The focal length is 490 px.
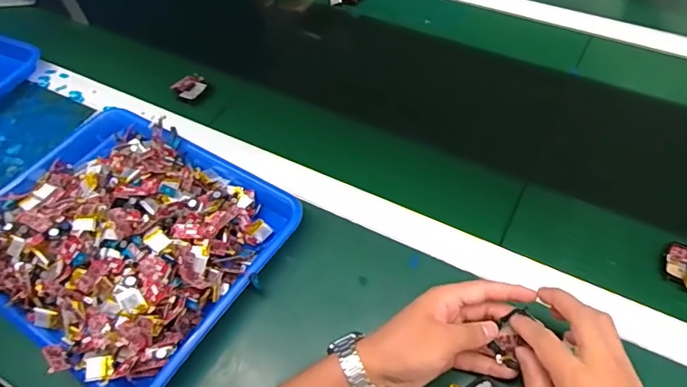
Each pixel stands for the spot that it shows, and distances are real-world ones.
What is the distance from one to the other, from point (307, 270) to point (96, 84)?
44.4 cm

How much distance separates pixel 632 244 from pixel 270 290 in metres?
0.36

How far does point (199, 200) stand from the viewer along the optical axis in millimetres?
557

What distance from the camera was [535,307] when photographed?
40.1cm

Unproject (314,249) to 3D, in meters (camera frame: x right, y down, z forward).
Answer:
(-0.027, 0.058, 0.519)

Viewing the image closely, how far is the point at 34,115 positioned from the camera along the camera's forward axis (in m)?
0.73

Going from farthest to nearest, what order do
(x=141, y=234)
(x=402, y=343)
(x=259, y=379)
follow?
1. (x=141, y=234)
2. (x=259, y=379)
3. (x=402, y=343)

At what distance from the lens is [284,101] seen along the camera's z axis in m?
0.71

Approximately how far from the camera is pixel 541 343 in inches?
13.91

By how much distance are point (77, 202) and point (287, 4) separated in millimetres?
792

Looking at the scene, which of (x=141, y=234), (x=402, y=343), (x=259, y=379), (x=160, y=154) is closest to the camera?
(x=402, y=343)

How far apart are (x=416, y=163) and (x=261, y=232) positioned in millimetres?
350

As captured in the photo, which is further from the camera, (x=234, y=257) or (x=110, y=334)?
(x=234, y=257)

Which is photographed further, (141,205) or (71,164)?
(71,164)

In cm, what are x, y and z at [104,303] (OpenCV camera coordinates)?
(-21.9, 10.2, 48.9)

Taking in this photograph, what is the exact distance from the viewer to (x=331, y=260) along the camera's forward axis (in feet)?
1.69

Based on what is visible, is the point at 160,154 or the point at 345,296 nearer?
the point at 345,296

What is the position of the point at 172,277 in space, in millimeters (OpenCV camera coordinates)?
(-162, 82, 502)

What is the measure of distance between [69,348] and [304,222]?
23.5 centimetres

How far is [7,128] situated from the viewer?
71.4cm

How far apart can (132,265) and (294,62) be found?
0.82 meters

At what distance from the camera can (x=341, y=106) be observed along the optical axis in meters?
1.17

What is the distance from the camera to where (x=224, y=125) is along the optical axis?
26.69 inches
